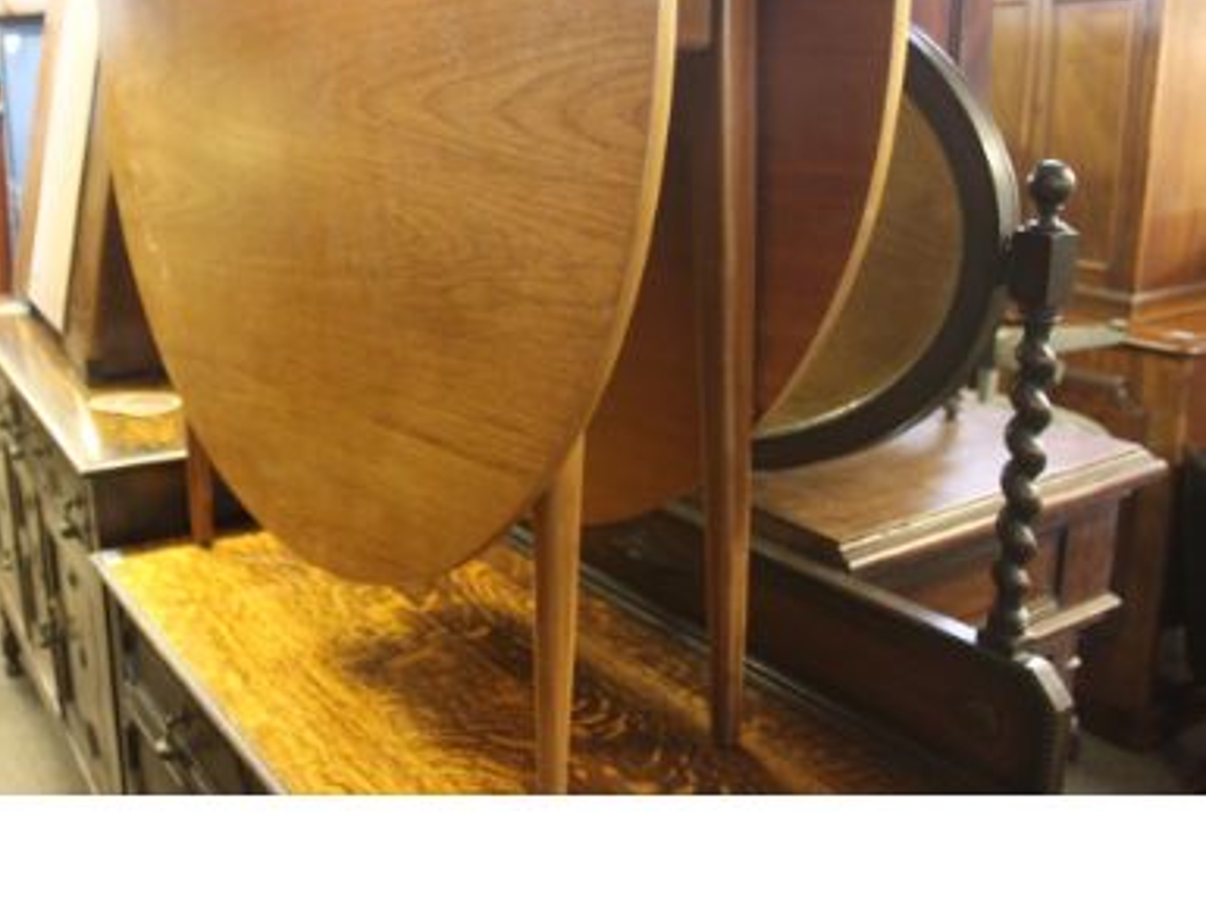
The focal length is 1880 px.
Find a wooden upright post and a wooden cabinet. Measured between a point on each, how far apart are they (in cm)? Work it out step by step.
Wooden upright post: pixel (725, 311), depth ≈ 167.0 cm
Wooden cabinet: pixel (61, 518), depth ≈ 259.0 cm
Gap in the image plane ≈ 84.4 cm
Depth gap = 259.0 − 167.0 = 92.0 cm
Straight-line distance = √(gap in the image plane² + depth gap²) = √(84.4² + 92.0²) = 124.8 cm
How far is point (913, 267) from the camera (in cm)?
187.5
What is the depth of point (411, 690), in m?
1.876
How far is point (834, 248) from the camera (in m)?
1.642
